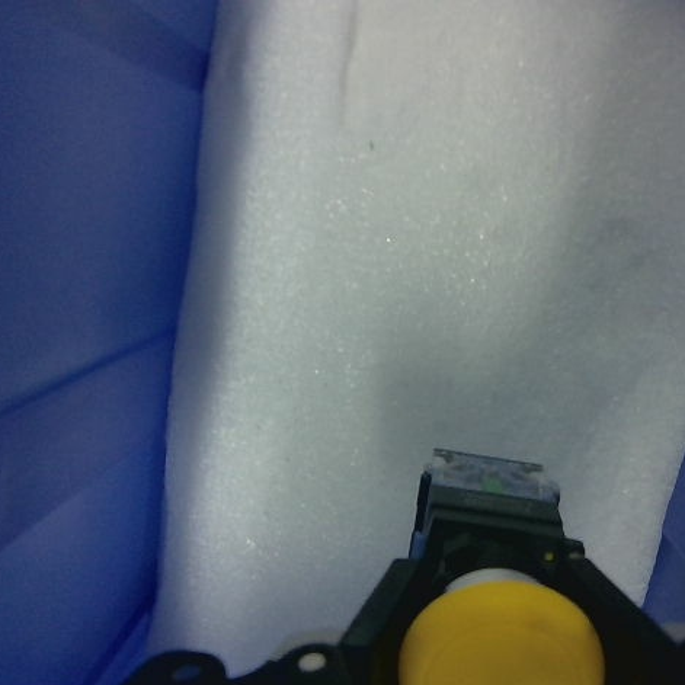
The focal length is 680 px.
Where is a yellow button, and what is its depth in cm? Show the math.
Location: (495, 639)
Edge pixels: (405, 639), (598, 639)
Size in the image = 598 - 405 = 193 px
Real size ~ 3.4 cm
Distance = focal length * real size / size in the image = 680 * 3.4 / 193 = 12.0 cm
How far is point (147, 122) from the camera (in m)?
0.187
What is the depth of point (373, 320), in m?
0.226
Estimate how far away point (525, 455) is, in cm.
23.6
